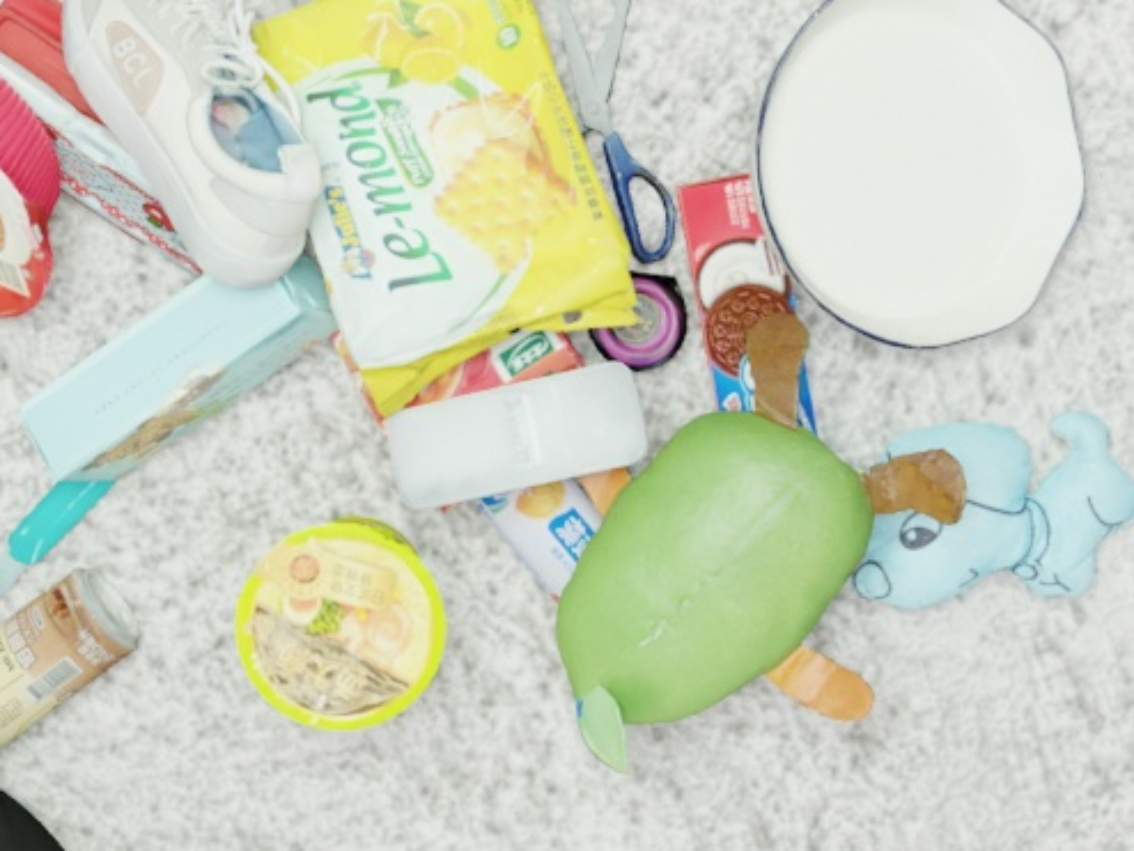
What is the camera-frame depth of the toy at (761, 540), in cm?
112.3
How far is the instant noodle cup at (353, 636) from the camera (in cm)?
117.1
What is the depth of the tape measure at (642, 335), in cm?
119.5
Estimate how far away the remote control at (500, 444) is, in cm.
111.3
